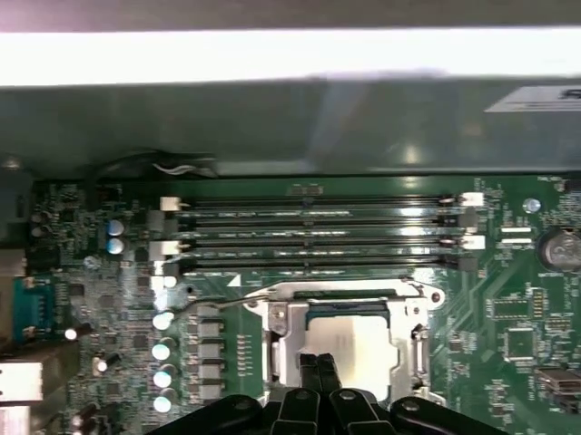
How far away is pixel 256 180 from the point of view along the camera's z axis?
0.184m

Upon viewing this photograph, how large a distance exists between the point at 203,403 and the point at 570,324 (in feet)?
0.638

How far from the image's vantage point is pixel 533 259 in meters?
0.187

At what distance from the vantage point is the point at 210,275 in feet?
0.602

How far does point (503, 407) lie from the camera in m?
0.186

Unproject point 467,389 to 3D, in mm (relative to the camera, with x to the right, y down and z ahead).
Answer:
(93, 87, 186)

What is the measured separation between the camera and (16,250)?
0.158 metres

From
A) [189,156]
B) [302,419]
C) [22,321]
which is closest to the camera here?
[302,419]

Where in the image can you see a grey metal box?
[273,127]

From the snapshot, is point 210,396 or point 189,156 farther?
point 210,396

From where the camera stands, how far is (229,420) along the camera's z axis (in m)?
0.098

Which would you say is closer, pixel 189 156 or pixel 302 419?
pixel 302 419

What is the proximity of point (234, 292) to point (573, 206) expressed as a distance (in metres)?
0.183

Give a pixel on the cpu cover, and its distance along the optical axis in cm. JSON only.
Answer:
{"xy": [280, 338], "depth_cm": 17.9}

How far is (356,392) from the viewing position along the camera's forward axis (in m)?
0.113

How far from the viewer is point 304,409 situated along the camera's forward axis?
10.1 cm

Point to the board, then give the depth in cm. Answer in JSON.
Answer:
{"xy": [508, 309], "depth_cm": 18.6}

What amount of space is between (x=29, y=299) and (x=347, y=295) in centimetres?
15.7

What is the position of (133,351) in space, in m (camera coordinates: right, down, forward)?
(-0.080, 0.066, 0.183)

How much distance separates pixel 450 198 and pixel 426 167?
25 mm
